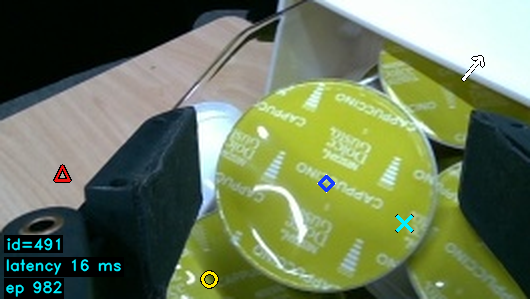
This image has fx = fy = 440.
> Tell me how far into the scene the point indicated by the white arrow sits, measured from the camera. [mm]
119
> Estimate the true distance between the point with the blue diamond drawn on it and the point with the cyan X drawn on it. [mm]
20
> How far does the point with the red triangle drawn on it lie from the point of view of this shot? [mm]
418
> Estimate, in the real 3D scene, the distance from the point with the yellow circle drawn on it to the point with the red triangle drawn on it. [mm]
352
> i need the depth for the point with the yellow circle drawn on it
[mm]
112
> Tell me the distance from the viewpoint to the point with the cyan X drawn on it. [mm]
98
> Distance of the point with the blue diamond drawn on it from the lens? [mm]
104
